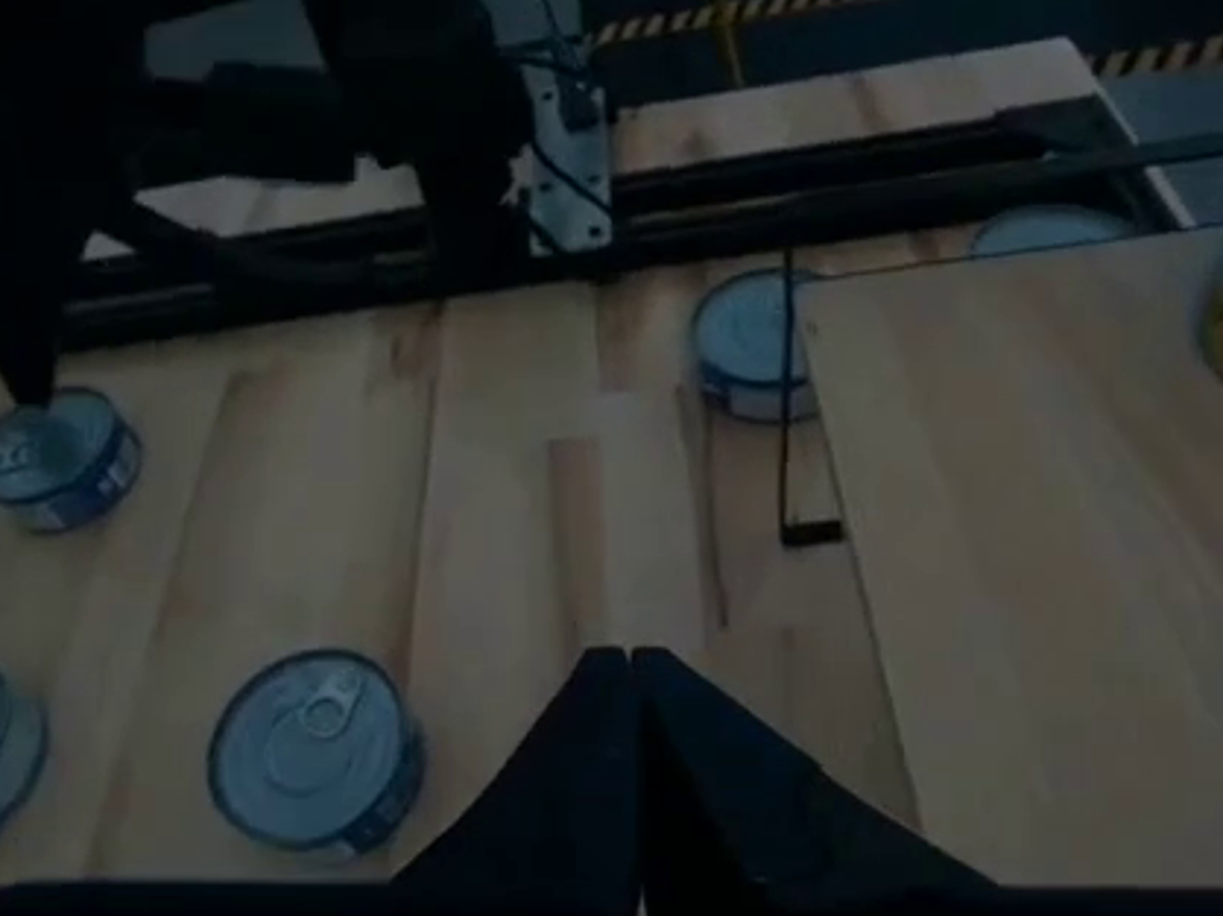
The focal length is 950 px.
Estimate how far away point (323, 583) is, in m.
0.48
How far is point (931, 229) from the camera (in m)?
0.56
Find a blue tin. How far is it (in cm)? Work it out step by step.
Location: (57, 458)
Edges: (9, 510), (113, 407)
Apparent span = sqrt((113 - 9)^2 + (510 - 407)^2) = 146 px
Physical span: about 7.9 cm
Depth = focal length * physical span / apparent span = 950 * 7.9 / 146 = 51.4 cm
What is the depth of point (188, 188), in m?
0.73
